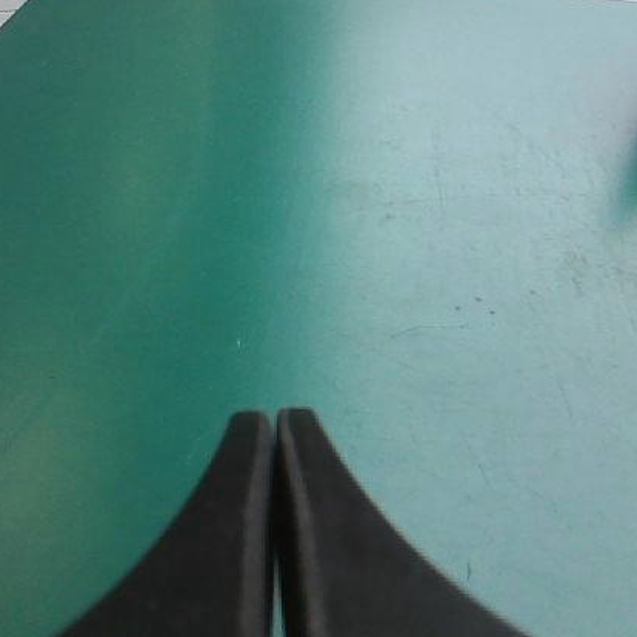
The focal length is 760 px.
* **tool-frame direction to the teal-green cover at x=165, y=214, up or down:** down
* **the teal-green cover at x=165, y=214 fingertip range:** 0.309 m
